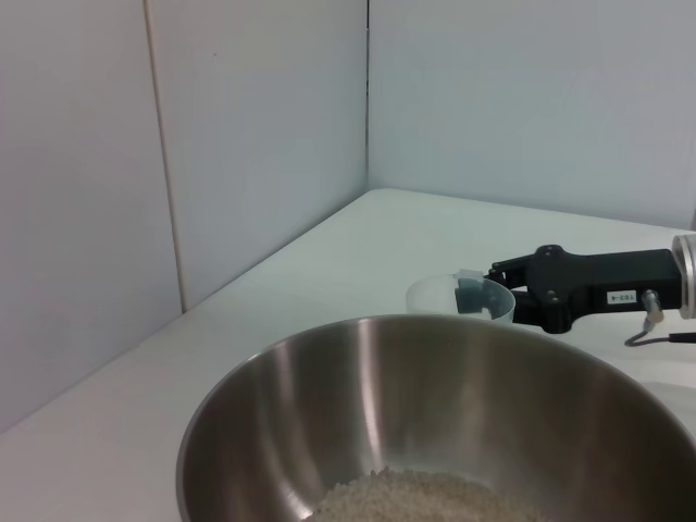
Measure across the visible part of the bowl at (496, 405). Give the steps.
Actual size ≈ 21.8 cm
Edge pixels: (193, 418), (674, 418)
Size in the image = 674 - 193 = 481 px
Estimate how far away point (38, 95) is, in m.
0.408
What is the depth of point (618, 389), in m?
0.335
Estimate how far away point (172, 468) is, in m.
0.404
